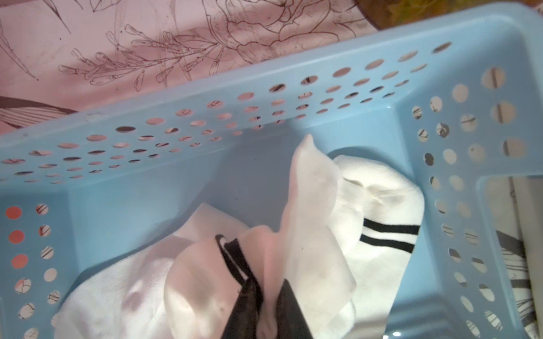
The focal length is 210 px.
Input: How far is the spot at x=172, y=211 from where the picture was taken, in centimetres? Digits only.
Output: 16.4
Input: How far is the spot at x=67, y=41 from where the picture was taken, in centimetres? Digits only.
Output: 17.7
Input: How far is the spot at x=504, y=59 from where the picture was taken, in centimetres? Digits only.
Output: 8.7
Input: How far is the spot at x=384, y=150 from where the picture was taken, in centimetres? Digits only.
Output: 16.0
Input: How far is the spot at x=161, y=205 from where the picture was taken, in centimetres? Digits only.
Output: 16.4
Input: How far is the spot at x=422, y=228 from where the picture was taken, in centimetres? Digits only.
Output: 15.5
